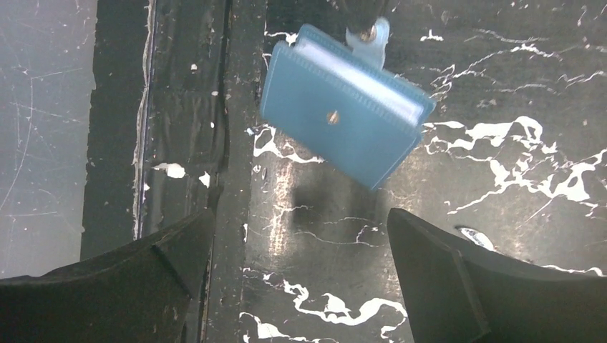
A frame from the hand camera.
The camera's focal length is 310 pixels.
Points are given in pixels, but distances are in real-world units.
Query: Distance, the spot at pixel (562, 181) to the spot at pixel (189, 135)?
Result: Approx. 0.293 m.
Query: I'm trying to figure out if the spot at pixel (189, 135) or the spot at pixel (545, 128) is closer to the camera. Which?
Result: The spot at pixel (545, 128).
Query: How far is it from the spot at pixel (299, 196) over to the spot at pixel (545, 128)?
Result: Approx. 0.189 m.
Query: Let me check the distance from the spot at pixel (210, 53) to the spot at pixel (499, 184).
Result: Approx. 0.253 m.
